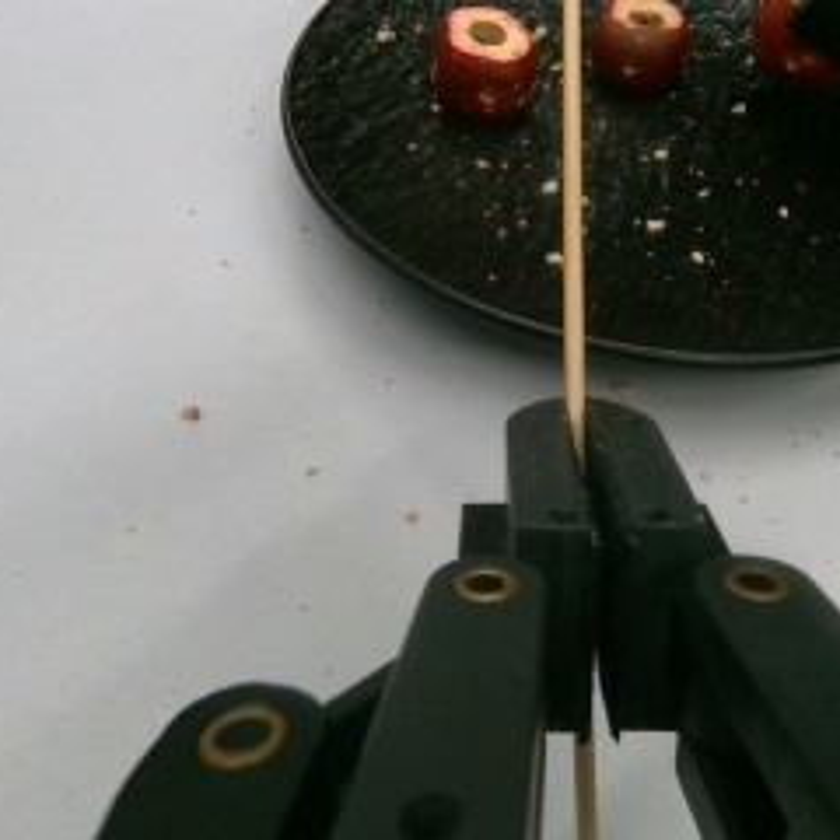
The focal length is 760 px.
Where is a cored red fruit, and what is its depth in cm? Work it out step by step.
Position in the image: (484, 61)
Edges: (435, 63), (537, 63)
Size in the image = 537 - 435 = 102 px
Real size ≈ 2.8 cm
Depth = focal length × real size / size in the image = 760 × 2.8 / 102 = 20.9 cm
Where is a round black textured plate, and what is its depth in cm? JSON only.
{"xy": [817, 222], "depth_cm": 19.6}
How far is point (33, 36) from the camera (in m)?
0.257
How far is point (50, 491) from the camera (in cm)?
15.8
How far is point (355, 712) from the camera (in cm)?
6.7
